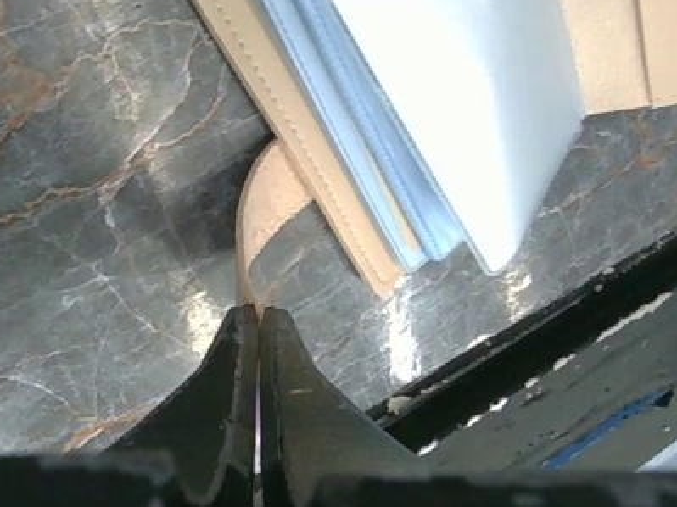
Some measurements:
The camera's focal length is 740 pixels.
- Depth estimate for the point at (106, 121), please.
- 14.2 centimetres
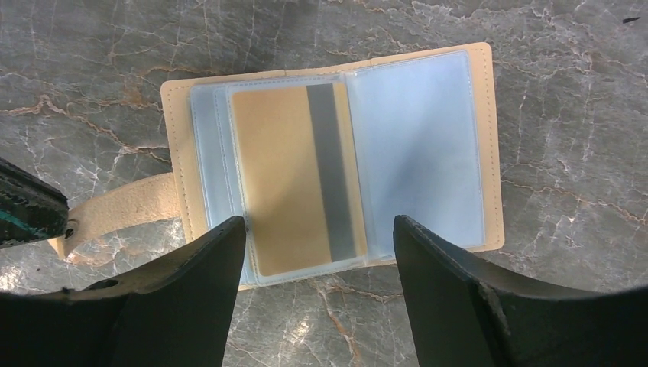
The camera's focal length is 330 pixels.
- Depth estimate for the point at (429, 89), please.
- 15.8 centimetres
